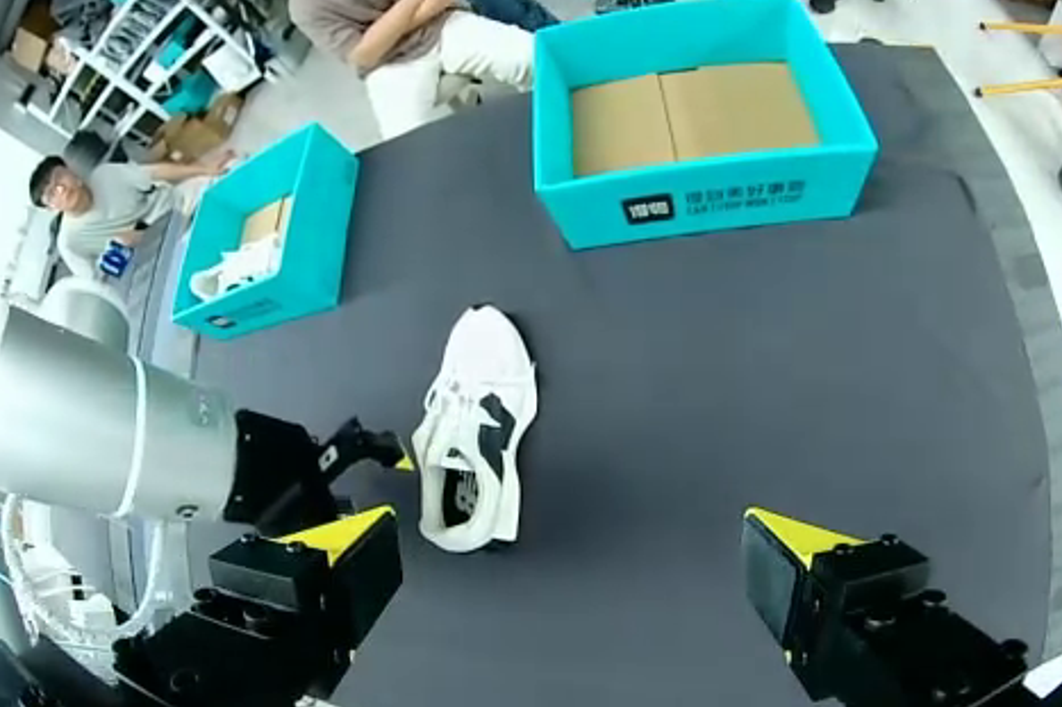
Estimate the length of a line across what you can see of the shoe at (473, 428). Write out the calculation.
True span ≈ 12.1 cm
Opposite edges: (420, 420), (523, 437)
Apparent span = sqrt((523 - 420)^2 + (437 - 420)^2) = 104 px
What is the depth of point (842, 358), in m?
0.481
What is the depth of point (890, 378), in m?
0.458
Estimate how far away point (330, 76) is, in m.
2.348
